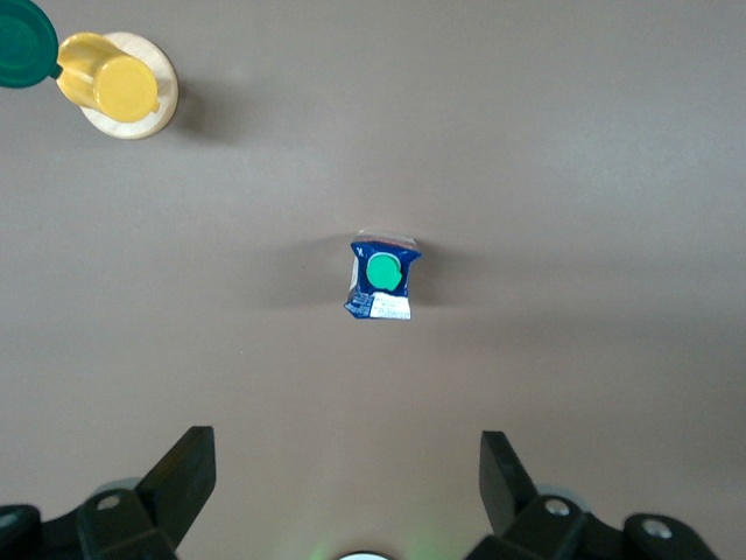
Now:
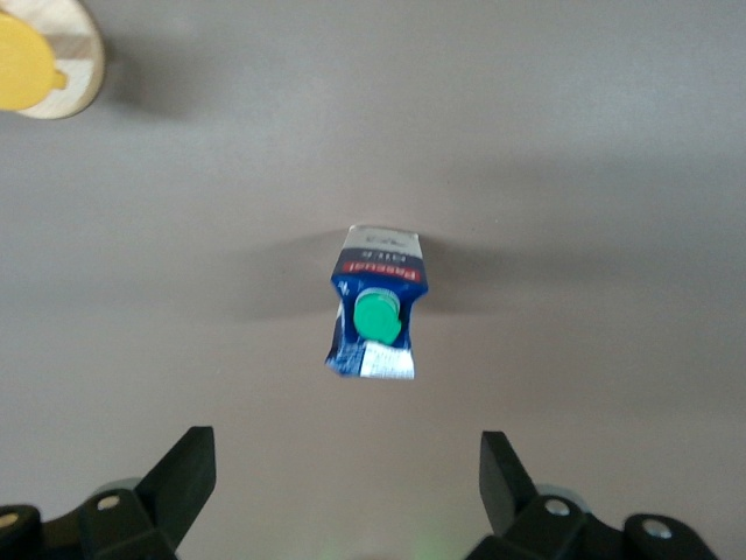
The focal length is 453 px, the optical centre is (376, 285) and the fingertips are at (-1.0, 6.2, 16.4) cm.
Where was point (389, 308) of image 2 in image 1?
[393, 264]
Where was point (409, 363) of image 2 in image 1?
[407, 307]
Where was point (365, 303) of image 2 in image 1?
[375, 261]
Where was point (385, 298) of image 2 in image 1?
[390, 258]
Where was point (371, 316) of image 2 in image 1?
[379, 270]
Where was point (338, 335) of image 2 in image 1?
[354, 289]
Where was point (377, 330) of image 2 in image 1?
[383, 281]
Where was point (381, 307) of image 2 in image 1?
[387, 263]
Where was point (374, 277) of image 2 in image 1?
[382, 245]
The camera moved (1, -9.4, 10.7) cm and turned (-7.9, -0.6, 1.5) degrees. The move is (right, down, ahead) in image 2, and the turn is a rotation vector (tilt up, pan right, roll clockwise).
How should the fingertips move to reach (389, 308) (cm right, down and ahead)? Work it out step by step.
Match in image 1: (393, 264)
Lens distortion: small
Corrected for the turn = (393, 264) rotated by (7.9, 0.6, -1.5) degrees = (397, 200)
Disparity in y = 200 - 308 = -108 px
Pixels from centre = 200 - 285 = -85 px
Depth = (focal length × move down - pixels from centre × move ahead) / disparity = (453 × (-9.4) - (-85) × 10.7) / (-108) = (-4258.2 - (-909.5)) / (-108) = -3348.7 / (-108) = 31.0 cm
Right of the camera = (x - centre x) × depth / focal length = (389 - 376) × 31.0 / 453 = 0.9 cm
Down from the camera = (y - centre y) × depth / focal length = (308 - 285) × 31.0 / 453 = 1.6 cm
From the fingertips = (right, down, depth) - fingertips = (0.9, 1.6, 31.0) - (-1.0, 6.2, 16.4) = (1.9, -4.6, 14.6) cm
Is that point where the fingertips would close? no
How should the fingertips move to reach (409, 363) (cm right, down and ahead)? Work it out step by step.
Match in image 1: (407, 307)
Lens distortion: small
Corrected for the turn = (407, 307) rotated by (7.9, 0.6, -1.5) degrees = (412, 244)
Disparity in y = 244 - 363 = -119 px
Pixels from centre = 244 - 285 = -41 px
Depth = (focal length × move down - pixels from centre × move ahead) / disparity = (453 × (-9.4) - (-41) × 10.7) / (-119) = (-4258.2 - (-438.7)) / (-119) = -3819.5 / (-119) = 32.1 cm
Right of the camera = (x - centre x) × depth / focal length = (409 - 376) × 32.1 / 453 = 2.3 cm
Down from the camera = (y - centre y) × depth / focal length = (363 - 285) × 32.1 / 453 = 5.5 cm
From the fingertips = (right, down, depth) - fingertips = (2.3, 5.5, 32.1) - (-1.0, 6.2, 16.4) = (3.3, -0.7, 15.7) cm
Is that point where the fingertips would close? no
